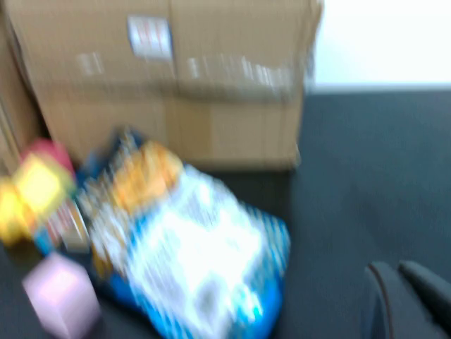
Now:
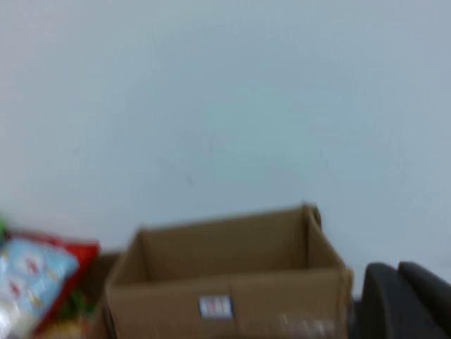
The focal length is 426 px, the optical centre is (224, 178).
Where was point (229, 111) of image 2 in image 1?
out of view
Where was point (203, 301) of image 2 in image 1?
[133, 23]
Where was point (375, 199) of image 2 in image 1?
out of view
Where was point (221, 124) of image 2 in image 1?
out of view
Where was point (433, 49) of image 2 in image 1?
out of view
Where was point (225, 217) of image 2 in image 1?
out of view
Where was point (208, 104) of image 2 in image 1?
out of view
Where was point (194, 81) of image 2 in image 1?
out of view
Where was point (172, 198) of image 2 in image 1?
out of view
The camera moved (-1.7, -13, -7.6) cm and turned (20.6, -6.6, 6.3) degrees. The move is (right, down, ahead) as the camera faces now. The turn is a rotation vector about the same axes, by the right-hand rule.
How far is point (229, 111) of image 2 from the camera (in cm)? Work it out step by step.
Match in image 1: out of view, so can't triangulate
Estimated depth ~ 59.8 cm
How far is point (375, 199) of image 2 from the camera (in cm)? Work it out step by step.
Match in image 1: out of view, so can't triangulate
Estimated depth ~ 64.4 cm
